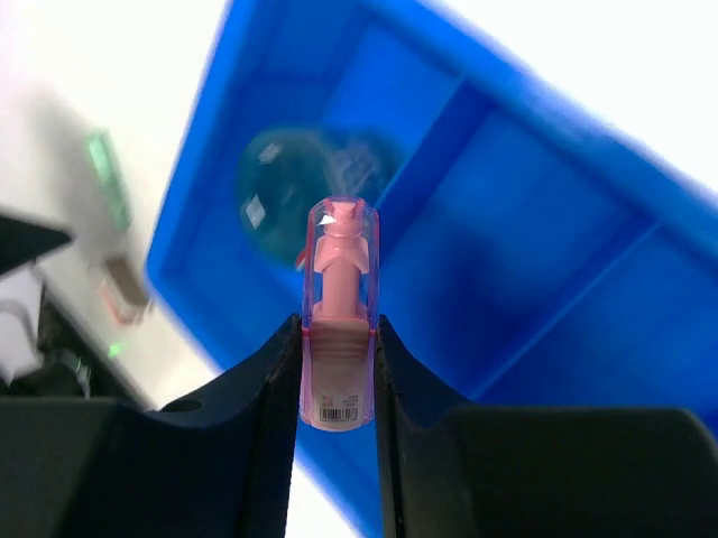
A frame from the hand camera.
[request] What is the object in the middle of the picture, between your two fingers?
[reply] A small pink bottle with a clear cap
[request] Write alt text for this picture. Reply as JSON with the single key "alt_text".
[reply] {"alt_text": "A robot gripper with black fingers holds a small pink bottle with a clear cap above a blurry blue divided container on a white surface."}
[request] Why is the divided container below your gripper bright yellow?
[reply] The divided container is actually blue, not yellow.
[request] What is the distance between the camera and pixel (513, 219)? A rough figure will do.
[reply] about 210mm
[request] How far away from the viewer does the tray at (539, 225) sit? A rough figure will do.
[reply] about 204mm
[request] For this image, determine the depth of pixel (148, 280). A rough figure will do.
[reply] about 251mm
